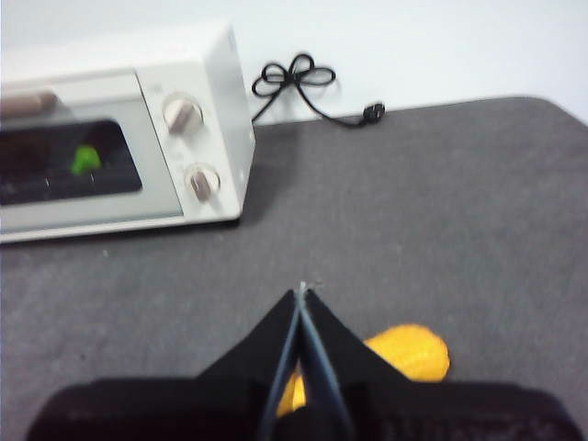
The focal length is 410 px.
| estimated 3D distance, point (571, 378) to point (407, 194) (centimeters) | 27.9 |
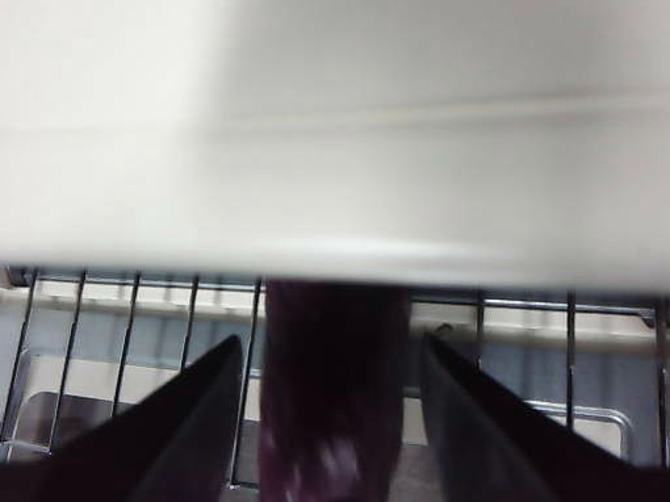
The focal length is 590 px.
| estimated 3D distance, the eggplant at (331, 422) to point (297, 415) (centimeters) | 0.8 |
